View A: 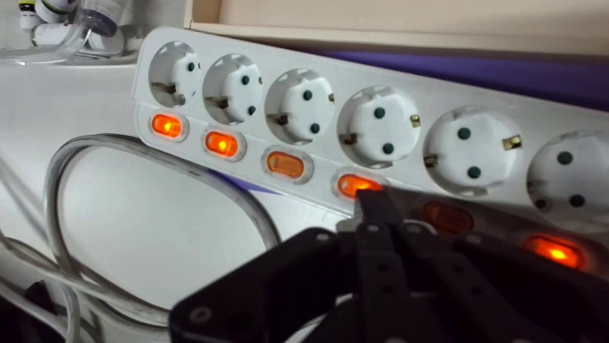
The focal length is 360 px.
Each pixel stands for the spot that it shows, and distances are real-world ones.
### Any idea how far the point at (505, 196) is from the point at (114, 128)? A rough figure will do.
~27 centimetres.

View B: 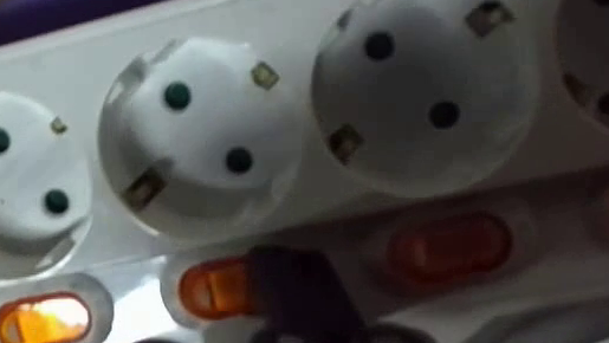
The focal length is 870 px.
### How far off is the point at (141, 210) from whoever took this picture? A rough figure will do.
~17 centimetres.

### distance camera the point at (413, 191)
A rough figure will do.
~17 centimetres.

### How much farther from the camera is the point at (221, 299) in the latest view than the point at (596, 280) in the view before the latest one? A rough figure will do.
8 centimetres.

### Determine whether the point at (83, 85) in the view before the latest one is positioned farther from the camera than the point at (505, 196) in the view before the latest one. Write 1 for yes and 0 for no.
1

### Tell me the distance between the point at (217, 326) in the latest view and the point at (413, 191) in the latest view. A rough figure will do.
~5 centimetres.

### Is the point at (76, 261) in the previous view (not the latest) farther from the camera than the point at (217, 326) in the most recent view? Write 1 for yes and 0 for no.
1

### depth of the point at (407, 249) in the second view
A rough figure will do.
~17 centimetres.

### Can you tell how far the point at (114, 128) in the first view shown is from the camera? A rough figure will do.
~29 centimetres.

